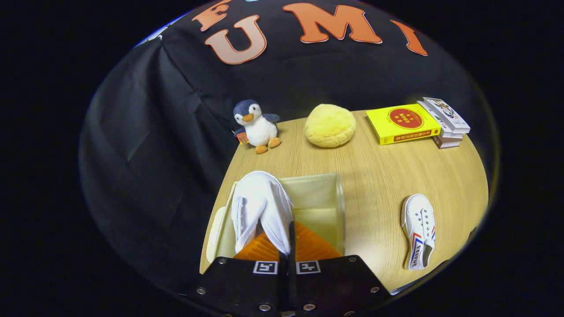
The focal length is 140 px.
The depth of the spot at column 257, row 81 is 22.6 inches.
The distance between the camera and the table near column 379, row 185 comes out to 12.7 inches.
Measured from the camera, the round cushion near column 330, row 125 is 14.9 inches away.
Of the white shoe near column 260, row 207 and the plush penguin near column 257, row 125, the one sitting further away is the plush penguin.
